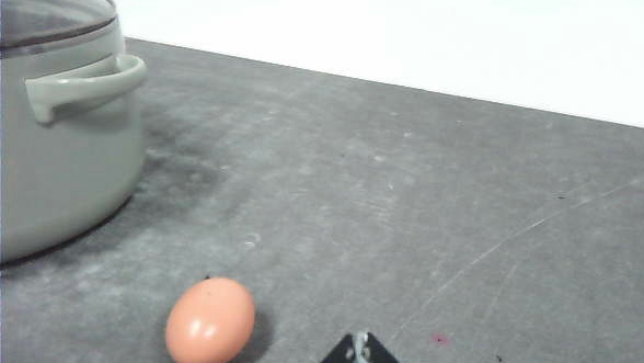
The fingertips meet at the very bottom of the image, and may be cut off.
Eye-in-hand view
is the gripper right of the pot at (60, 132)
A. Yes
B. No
A
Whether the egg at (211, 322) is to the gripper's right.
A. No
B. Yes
A
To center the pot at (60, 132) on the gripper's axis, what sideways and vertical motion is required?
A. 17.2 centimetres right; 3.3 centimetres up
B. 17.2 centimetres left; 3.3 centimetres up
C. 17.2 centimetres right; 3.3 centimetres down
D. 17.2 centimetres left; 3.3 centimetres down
B
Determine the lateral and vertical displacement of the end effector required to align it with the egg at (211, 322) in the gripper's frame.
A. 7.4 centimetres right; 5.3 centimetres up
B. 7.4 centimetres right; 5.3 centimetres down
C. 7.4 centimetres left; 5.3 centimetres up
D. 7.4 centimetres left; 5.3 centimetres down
D
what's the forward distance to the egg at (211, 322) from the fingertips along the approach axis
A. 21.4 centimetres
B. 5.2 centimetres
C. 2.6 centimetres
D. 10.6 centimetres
D
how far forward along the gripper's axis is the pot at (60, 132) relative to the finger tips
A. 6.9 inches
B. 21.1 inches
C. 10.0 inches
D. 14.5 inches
A
